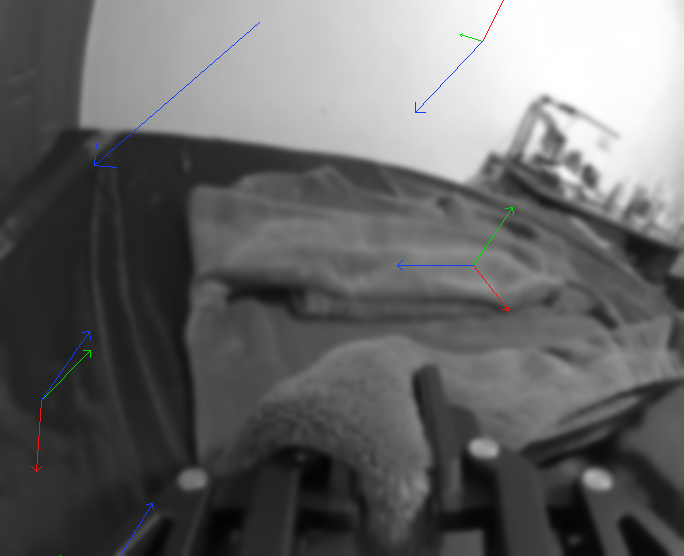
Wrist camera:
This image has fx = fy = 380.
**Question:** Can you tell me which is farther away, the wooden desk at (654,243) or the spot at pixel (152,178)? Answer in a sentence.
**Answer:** Of the wooden desk at (654,243) and the spot at pixel (152,178), the more remote from the camera is the wooden desk at (654,243).

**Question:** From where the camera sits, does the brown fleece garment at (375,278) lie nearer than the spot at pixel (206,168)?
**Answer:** Yes

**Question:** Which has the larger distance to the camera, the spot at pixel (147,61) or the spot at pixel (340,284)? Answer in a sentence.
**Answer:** Of the spot at pixel (147,61) and the spot at pixel (340,284), the one sitting further away is the spot at pixel (147,61).

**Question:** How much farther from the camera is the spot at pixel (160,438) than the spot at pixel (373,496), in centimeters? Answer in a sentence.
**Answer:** Along the optical axis, the spot at pixel (160,438) lies beyond the spot at pixel (373,496) by 11.5 cm.

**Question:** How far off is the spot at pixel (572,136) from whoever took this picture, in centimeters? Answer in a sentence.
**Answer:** The spot at pixel (572,136) has a depth from the camera of 183.1 cm.

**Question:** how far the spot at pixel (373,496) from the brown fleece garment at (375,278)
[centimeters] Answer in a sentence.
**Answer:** The distance from the spot at pixel (373,496) to the brown fleece garment at (375,278) is 25.7 cm.

